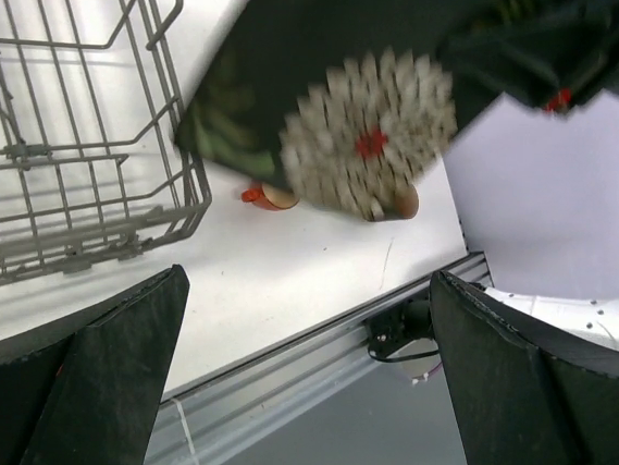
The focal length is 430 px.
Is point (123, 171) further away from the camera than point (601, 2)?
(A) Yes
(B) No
(A)
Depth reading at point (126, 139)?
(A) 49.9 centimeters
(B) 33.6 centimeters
(A)
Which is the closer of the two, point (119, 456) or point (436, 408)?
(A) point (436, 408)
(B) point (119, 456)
(B)
